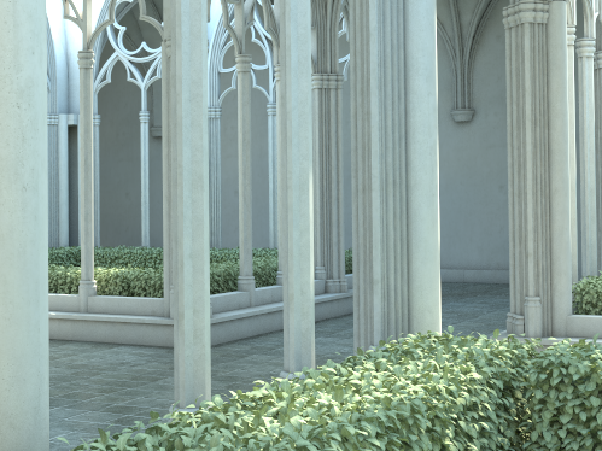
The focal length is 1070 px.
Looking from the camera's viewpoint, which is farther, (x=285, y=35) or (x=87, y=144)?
(x=87, y=144)

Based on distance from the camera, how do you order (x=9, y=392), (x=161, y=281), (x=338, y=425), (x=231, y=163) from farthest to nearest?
1. (x=231, y=163)
2. (x=161, y=281)
3. (x=338, y=425)
4. (x=9, y=392)

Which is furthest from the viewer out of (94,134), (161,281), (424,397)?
(94,134)

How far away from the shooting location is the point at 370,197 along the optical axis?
7.88m

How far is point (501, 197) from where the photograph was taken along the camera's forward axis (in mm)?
25325

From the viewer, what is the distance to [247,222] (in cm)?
1574

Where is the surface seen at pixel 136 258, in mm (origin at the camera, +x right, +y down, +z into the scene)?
(-3612, 733, 23383)

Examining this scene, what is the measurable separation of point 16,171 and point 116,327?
35.4 ft

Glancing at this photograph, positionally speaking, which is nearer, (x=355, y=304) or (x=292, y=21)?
(x=292, y=21)

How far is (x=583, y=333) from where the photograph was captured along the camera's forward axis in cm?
1206

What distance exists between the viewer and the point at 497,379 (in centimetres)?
658

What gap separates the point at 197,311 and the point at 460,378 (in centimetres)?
149

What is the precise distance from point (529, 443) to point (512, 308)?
5935mm

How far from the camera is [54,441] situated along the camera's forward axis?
829cm

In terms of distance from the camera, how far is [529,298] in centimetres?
1203

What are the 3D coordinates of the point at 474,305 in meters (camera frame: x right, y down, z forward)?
(3.11, 1.44, 19.72)

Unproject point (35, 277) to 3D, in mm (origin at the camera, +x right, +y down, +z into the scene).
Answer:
(-963, 192, 3829)

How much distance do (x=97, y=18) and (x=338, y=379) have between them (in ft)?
66.8

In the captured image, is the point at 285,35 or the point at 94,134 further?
the point at 94,134

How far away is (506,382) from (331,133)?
1177cm

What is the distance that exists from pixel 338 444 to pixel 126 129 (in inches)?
1027

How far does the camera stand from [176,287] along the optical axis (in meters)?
5.49

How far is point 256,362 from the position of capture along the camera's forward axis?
41.4 ft
